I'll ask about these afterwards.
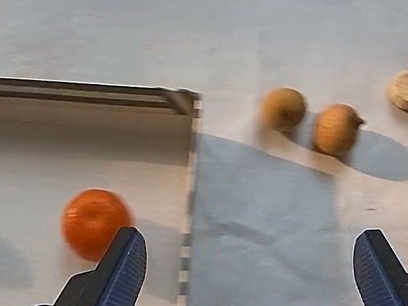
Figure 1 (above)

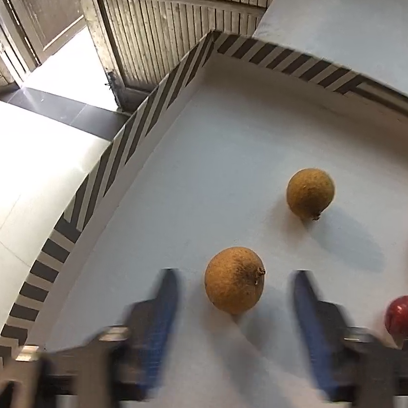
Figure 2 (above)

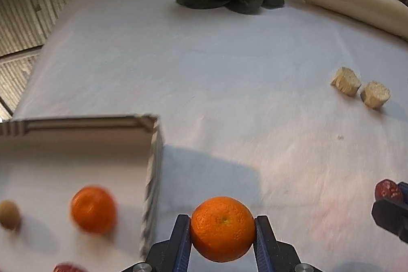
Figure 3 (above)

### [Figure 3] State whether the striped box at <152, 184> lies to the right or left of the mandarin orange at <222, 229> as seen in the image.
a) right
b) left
b

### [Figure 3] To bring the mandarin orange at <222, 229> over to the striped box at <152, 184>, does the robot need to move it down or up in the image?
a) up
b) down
a

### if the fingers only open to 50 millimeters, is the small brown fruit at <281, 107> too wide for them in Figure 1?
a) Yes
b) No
b

